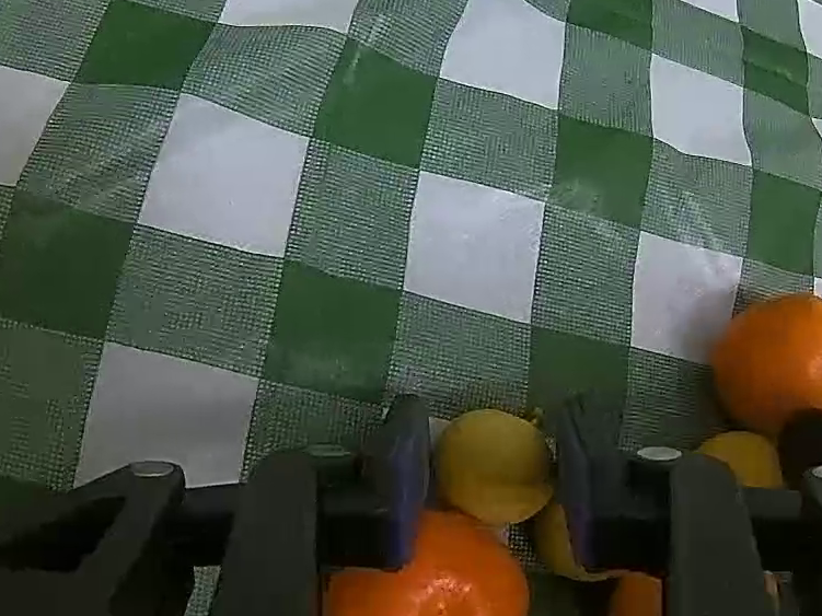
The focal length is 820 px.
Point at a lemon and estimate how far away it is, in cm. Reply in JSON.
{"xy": [489, 465], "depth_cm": 14.8}
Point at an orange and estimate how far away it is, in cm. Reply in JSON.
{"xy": [430, 583], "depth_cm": 13.6}
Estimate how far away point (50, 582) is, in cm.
6.3
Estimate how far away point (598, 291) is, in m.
0.20
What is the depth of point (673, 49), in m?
0.24
